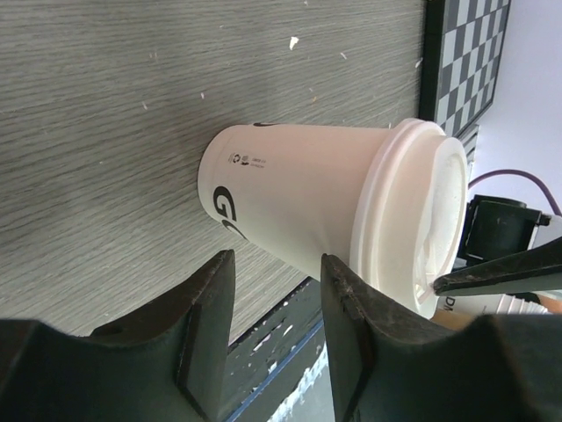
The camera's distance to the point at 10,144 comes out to 13.8 cm.
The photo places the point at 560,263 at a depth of 12.3 cm.
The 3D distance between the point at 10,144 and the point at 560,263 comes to 19.6 cm.
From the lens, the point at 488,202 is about 43.9 cm away.
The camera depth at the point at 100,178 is 16.7 cm.
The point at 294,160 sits 16.8 cm from the camera.
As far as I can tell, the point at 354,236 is 13.9 cm from the camera.
